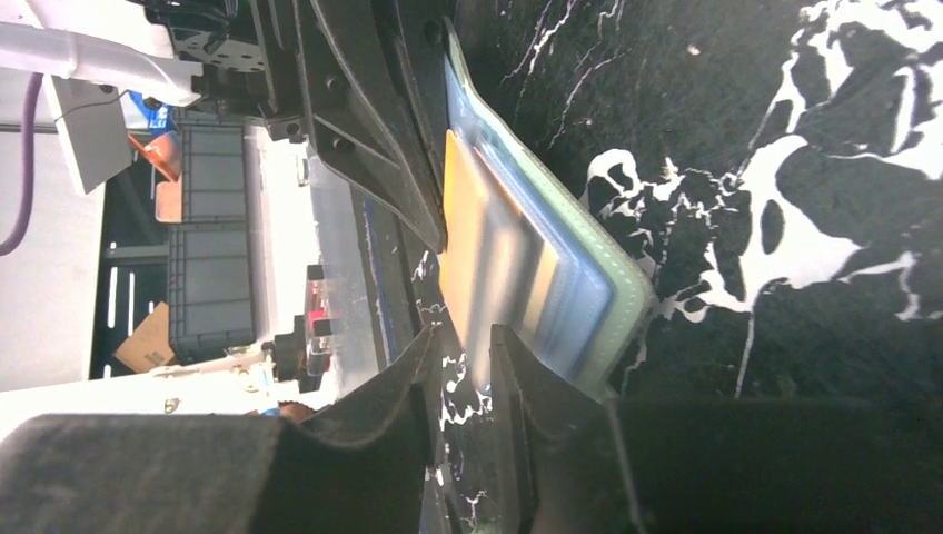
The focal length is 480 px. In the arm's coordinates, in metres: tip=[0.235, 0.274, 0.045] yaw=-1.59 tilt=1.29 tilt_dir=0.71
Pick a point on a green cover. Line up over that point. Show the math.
Green cover: at (625, 306)
Spot straight below the gripper: (559, 324)
Gap right in the image ~ 0.048 m
Gap up in the image ~ 0.013 m
Image right, in the arm's axes = (cos(yaw), sin(yaw)) = (cos(-1.59), sin(-1.59)) = (-0.019, -1.000)
Image up, in the arm's axes = (-sin(yaw), cos(yaw)) = (1.000, -0.019)
Move = gap right * image right + gap up * image up = 0.048 * (-0.019, -1.000) + 0.013 * (1.000, -0.019) = (0.012, -0.048) m
Target = tip + move = (0.235, 0.274) + (0.012, -0.048) = (0.247, 0.226) m
Length of the move = sqrt(0.012**2 + (-0.048)**2) = 0.049 m
Lined up before moving (within 0.02 m)? 0.049 >= 0.02, so no
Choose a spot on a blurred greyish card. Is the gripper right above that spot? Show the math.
Blurred greyish card: at (506, 267)
Spot straight below the gripper: (559, 324)
Gap right in the image ~ 0.009 m (as if seen from straight overhead; perspective puts the point's pixel left of the landing spot)
Gap up in the image ~ 0.020 m
Image right, in the arm's axes = (cos(yaw), sin(yaw)) = (cos(-1.59), sin(-1.59)) = (-0.019, -1.000)
Image up, in the arm's axes = (-sin(yaw), cos(yaw)) = (1.000, -0.019)
Move = gap right * image right + gap up * image up = 0.009 * (-0.019, -1.000) + 0.020 * (1.000, -0.019) = (0.020, -0.009) m
Target = tip + move = (0.235, 0.274) + (0.020, -0.009) = (0.255, 0.265) m
Length of the move = sqrt(0.020**2 + (-0.009)**2) = 0.022 m
Lined up (within 0.02 m)? 0.022 >= 0.02, so no
